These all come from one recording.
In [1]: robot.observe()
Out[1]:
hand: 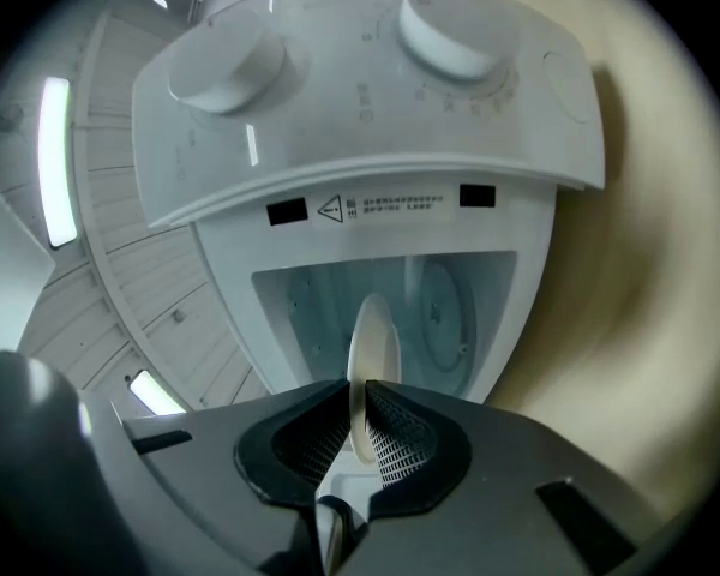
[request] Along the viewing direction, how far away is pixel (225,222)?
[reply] 3.5 inches
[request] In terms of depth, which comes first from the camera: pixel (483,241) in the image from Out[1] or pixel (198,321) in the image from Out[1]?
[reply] Pixel (483,241) in the image from Out[1]
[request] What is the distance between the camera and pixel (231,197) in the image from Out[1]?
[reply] 3.1 inches
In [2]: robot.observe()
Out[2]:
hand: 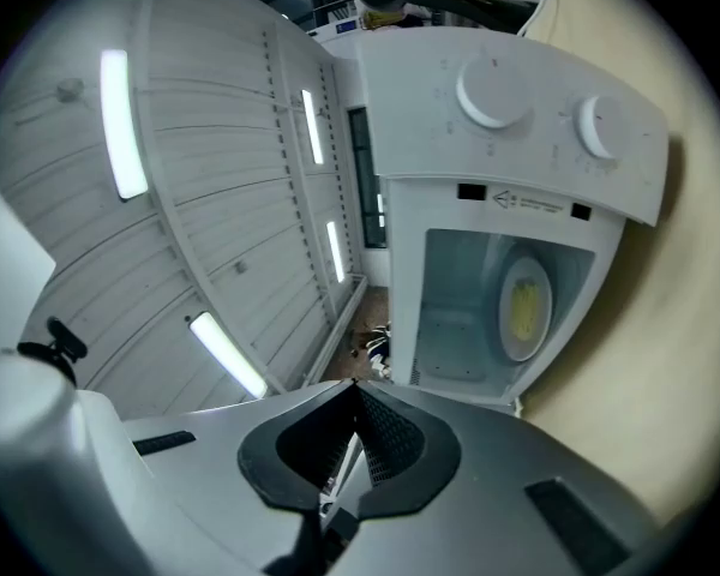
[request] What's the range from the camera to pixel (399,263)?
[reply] 7.0 inches
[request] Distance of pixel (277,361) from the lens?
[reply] 96.9 inches
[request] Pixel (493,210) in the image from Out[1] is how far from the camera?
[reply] 3.2 inches
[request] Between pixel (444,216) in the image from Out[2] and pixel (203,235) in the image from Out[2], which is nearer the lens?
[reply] Pixel (444,216) in the image from Out[2]
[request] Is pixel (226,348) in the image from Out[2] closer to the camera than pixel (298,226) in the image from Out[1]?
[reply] No
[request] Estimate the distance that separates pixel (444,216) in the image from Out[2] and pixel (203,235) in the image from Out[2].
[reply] 85.4 inches
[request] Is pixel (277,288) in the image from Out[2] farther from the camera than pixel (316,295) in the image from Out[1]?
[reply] Yes
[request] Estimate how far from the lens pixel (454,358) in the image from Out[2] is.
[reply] 13.8 inches
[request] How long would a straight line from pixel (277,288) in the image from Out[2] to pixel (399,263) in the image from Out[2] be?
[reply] 103.9 inches
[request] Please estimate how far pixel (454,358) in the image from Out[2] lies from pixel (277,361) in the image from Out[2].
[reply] 107.2 inches
